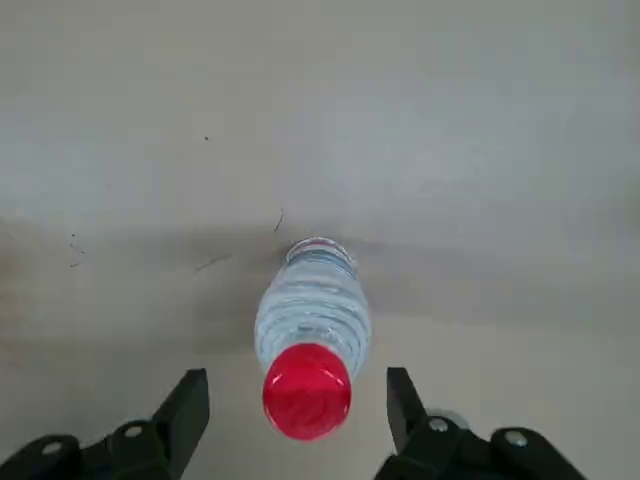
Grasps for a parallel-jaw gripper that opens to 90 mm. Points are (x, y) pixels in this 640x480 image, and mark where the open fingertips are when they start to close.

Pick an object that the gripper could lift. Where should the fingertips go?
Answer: [[225, 390], [391, 314]]

